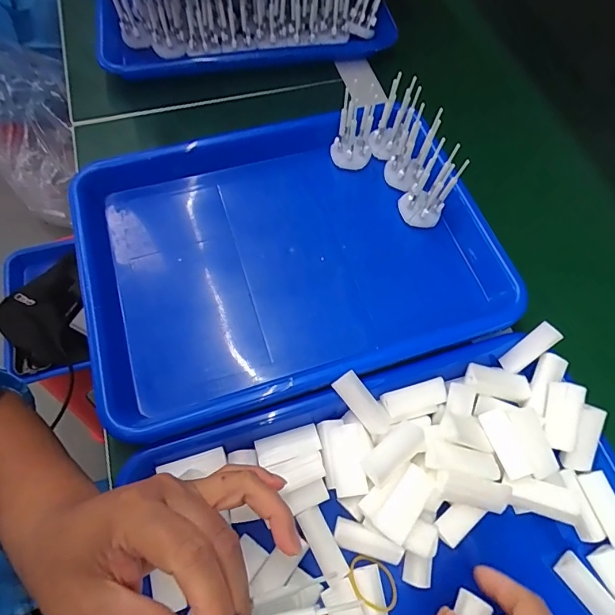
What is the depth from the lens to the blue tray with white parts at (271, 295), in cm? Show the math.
Edge pixels: (93, 387), (523, 281)
Actual size across the line of sight ≈ 37.8 cm
Size in the image = √((523 - 93)² + (387 - 281)²) = 443 px
Focal length ≈ 420 px
Distance = focal length · actual size / size in the image = 420 · 37.8 / 443 = 35.8 cm
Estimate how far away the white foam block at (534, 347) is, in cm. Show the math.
Edge pixels: (503, 369), (555, 328)
Actual size across the line of sight ≈ 5.0 cm
Size in the image = √((555 - 503)² + (369 - 328)²) = 66 px
Distance = focal length · actual size / size in the image = 420 · 5.0 / 66 = 31.8 cm
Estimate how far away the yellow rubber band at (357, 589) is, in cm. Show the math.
Edge pixels: (374, 559), (375, 611)
Actual size across the line of sight ≈ 3.4 cm
Size in the image = √((375 - 374)² + (611 - 559)²) = 52 px
Distance = focal length · actual size / size in the image = 420 · 3.4 / 52 = 27.5 cm
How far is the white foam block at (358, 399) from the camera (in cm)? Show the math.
Edge pixels: (340, 377), (387, 432)
Actual size across the line of sight ≈ 5.2 cm
Size in the image = √((387 - 340)² + (432 - 377)²) = 72 px
Distance = focal length · actual size / size in the image = 420 · 5.2 / 72 = 30.3 cm
